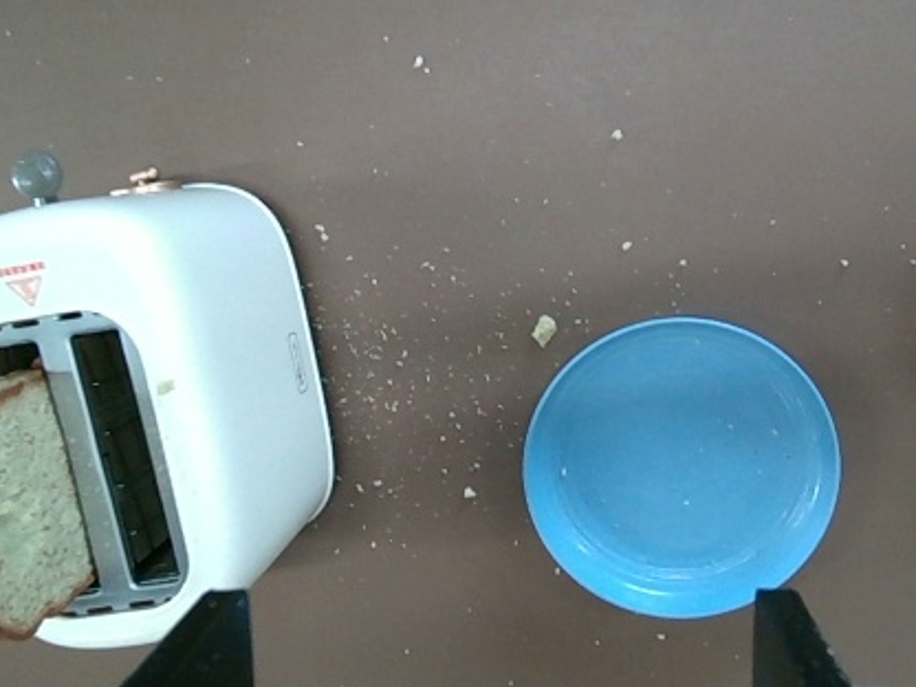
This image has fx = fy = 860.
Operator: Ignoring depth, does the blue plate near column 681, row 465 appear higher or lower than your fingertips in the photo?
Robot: Higher.
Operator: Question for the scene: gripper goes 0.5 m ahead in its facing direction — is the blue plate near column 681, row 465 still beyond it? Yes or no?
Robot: No.
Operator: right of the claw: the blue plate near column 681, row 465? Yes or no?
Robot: Yes.
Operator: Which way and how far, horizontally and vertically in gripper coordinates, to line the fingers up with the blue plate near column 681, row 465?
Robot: Right: 0.088 m; down: 0.089 m.
